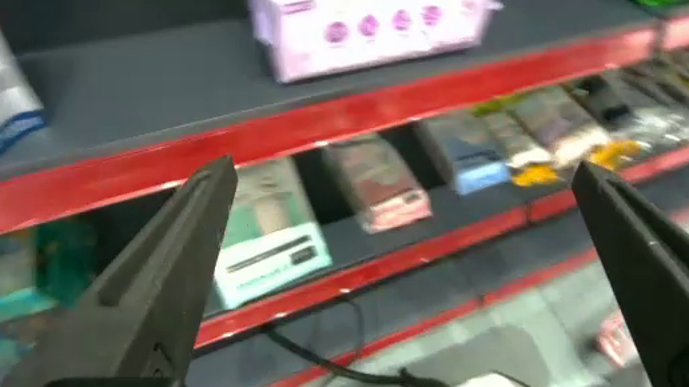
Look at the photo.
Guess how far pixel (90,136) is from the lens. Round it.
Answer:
~34 centimetres
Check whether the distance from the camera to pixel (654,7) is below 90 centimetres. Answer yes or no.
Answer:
Yes
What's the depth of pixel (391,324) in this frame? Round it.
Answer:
~104 centimetres
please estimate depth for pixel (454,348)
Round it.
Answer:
~109 centimetres
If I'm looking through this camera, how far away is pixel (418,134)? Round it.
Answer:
~86 centimetres
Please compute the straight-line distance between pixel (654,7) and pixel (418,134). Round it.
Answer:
~44 centimetres
